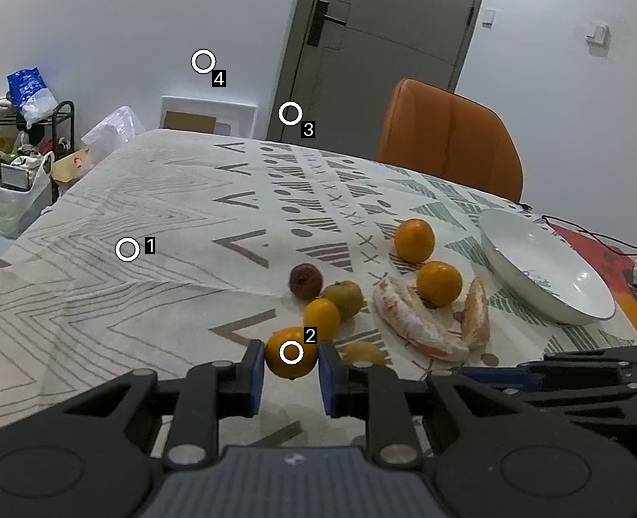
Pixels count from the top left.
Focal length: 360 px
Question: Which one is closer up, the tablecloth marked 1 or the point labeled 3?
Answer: The tablecloth marked 1 is the nearer one.

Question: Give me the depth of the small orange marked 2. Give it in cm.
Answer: It's roughly 14.0 centimeters from the lens.

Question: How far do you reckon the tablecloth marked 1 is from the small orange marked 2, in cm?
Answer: It comes to 16.6 centimeters.

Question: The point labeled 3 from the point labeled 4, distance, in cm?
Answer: It's about 48.3 centimeters.

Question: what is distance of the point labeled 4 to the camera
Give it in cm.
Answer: Approximately 140.3 centimeters.

